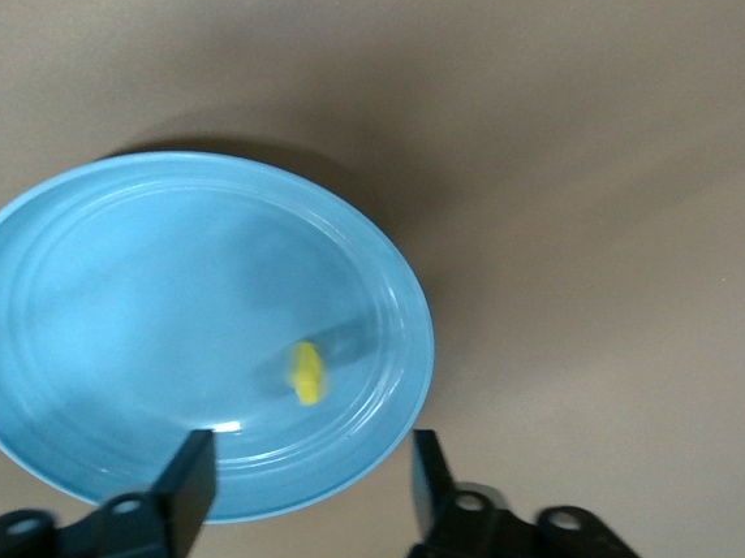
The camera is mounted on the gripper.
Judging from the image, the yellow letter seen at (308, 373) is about 3 cm long.
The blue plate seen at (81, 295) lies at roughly 21 cm from the camera.
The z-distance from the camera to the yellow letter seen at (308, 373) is 24 cm.
